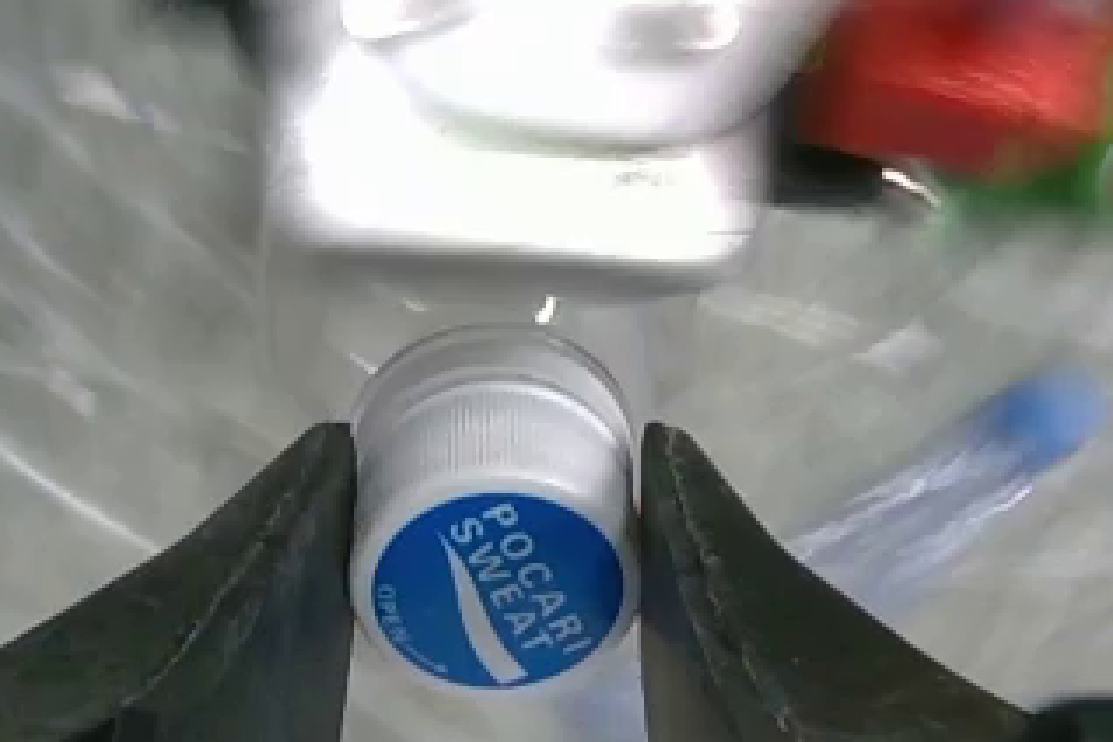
(1) What horizontal direction, left or right, takes the blue cap at (1051, 411) to the bottle cap at (491, 575) in this picture?
Solution: left
(2) Check this for me: is the blue cap at (1051, 411) wider than 2.7 centimeters? (yes/no)
Solution: Yes.
(3) To reach the bottle cap at (491, 575), which is stationary, would the blue cap at (1051, 411) move closer to the camera or farther from the camera?
Solution: closer
